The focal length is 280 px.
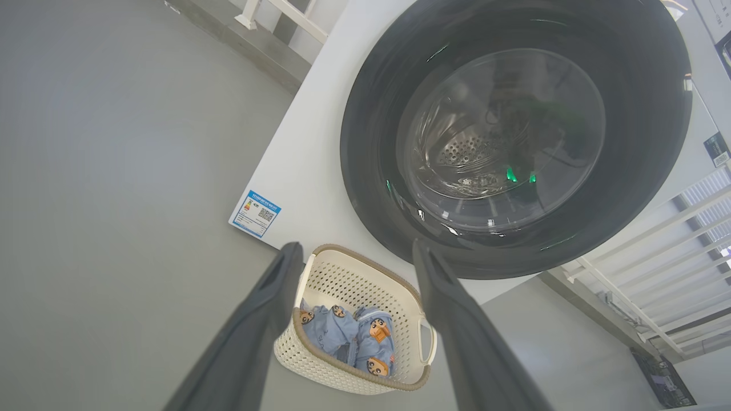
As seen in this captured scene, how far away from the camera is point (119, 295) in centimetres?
39.7

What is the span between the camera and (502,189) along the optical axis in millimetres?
514

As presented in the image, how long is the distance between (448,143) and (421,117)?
81mm

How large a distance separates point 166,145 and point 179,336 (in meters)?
0.421

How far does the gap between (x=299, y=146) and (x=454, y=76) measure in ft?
0.830

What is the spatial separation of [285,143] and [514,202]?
41.6 centimetres

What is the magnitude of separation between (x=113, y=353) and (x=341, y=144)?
413 mm

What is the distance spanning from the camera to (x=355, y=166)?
43.3 cm

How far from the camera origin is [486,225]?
51.9cm

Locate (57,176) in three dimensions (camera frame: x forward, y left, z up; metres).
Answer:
(0.441, 0.503, 0.037)

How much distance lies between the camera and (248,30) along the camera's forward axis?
1043 millimetres

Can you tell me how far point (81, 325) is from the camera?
1.148ft

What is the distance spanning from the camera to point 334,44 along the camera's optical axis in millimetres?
365

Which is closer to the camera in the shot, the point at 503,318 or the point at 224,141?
the point at 224,141

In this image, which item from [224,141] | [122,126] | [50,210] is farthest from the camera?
[224,141]

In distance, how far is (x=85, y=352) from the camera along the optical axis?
1.101 ft

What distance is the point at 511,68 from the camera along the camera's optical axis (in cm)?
38.1

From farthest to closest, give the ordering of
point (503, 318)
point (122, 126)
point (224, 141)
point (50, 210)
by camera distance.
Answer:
1. point (503, 318)
2. point (224, 141)
3. point (122, 126)
4. point (50, 210)

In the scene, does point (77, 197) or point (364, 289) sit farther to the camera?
point (364, 289)

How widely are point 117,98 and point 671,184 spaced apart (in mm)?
1102

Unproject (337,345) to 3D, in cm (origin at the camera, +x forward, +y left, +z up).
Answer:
(48.0, 4.5, -25.2)

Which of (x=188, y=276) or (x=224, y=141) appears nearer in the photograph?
(x=188, y=276)

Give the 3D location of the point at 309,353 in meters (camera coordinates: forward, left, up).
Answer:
(0.418, 0.080, -0.232)
